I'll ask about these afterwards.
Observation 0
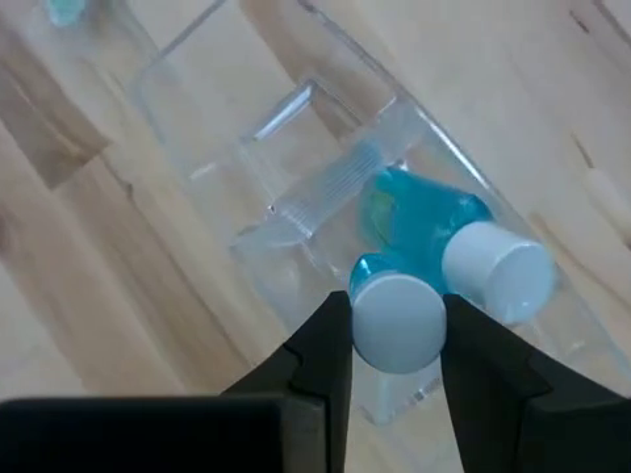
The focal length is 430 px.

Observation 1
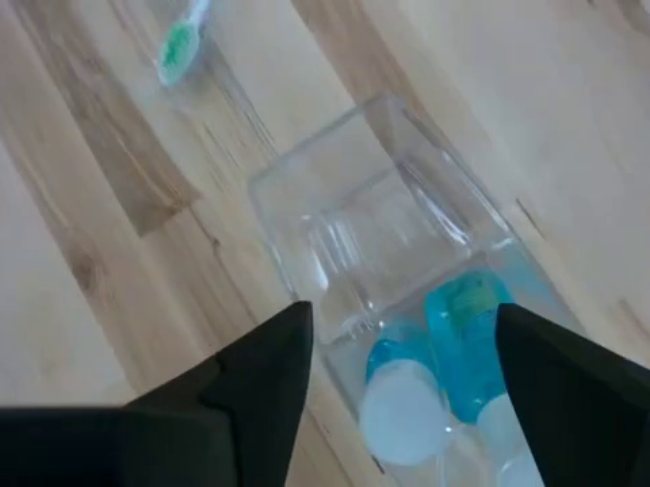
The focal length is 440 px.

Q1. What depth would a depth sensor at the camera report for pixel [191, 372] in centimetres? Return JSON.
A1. {"value_cm": 7.1}

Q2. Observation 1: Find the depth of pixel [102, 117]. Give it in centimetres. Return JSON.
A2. {"value_cm": 24.6}

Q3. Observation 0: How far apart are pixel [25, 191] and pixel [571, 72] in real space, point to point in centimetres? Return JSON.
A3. {"value_cm": 27.0}

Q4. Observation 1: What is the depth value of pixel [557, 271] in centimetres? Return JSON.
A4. {"value_cm": 19.0}

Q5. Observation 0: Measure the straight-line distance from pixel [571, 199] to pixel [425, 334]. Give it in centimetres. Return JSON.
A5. {"value_cm": 13.2}

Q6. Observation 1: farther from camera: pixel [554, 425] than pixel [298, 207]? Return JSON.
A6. {"value": false}

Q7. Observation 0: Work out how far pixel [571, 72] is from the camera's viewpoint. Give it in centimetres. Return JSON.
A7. {"value_cm": 18.1}

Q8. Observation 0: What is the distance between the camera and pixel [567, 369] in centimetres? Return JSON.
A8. {"value_cm": 6.3}

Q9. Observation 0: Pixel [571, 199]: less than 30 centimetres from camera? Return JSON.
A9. {"value": true}

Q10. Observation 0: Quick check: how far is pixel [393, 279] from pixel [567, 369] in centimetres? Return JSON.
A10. {"value_cm": 3.9}

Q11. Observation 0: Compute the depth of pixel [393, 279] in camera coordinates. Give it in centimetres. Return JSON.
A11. {"value_cm": 9.3}

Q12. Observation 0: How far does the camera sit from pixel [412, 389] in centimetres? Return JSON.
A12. {"value_cm": 19.5}

